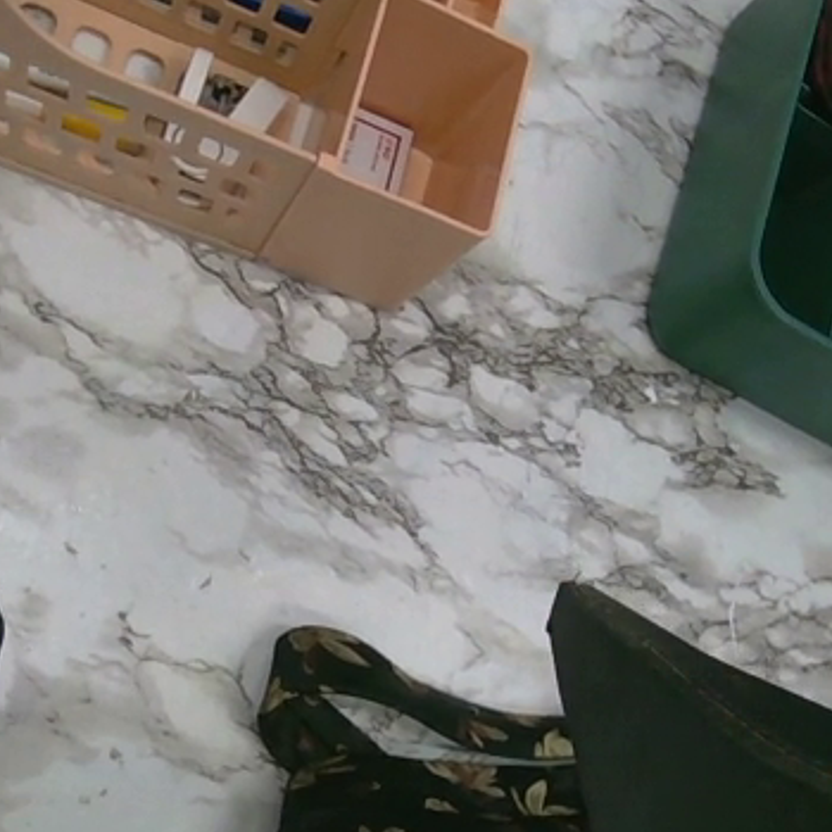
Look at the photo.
right of the claw: the green tray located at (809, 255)?
yes
Range to the green tray in centimetres? Round it.
45 centimetres
Is the gripper pointing at the peach perforated desk organizer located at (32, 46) tightly enough, meaning within 4.2 centimetres?
no
how much further does the gripper need to advance to be level with the peach perforated desk organizer
I need it in centimetres. Round it.
22 centimetres
